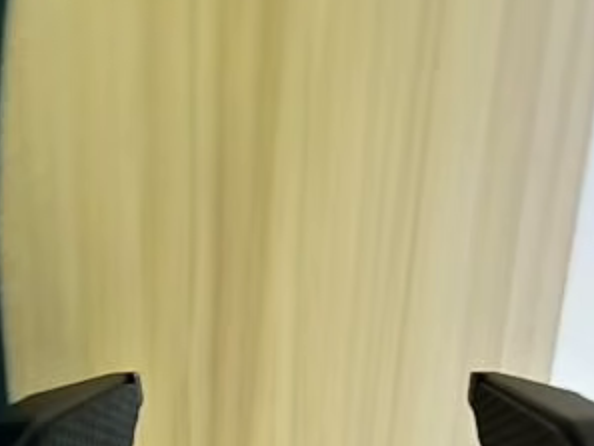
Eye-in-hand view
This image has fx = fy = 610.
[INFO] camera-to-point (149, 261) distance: 0.14 m
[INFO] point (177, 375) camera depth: 0.15 m
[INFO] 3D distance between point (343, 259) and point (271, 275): 0.05 m
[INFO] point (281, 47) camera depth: 0.18 m
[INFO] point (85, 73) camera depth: 0.13 m
